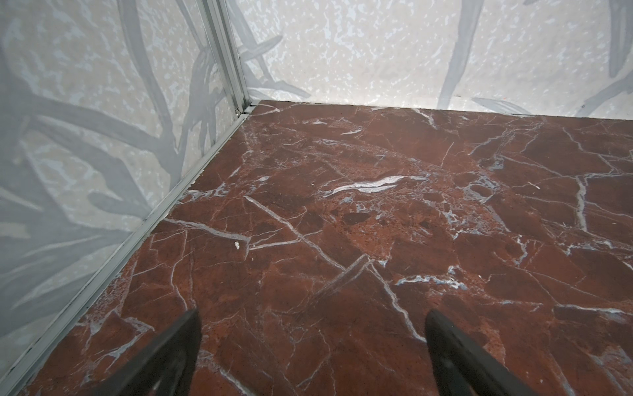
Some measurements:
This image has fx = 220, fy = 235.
Q1. Which is farther from the spot the photo was taken from, point column 482, row 305 or point column 129, row 167?
A1. point column 129, row 167

Q2. 9.3 inches — is point column 235, row 164 closer than that to the camera?
A2. no

Q3. How far from the camera would you say point column 449, row 300 is? A rough figure will do.
A3. 7 inches

Q4. What's the distance from my viewpoint to point column 410, row 89? A rough figure will do.
A4. 15 inches

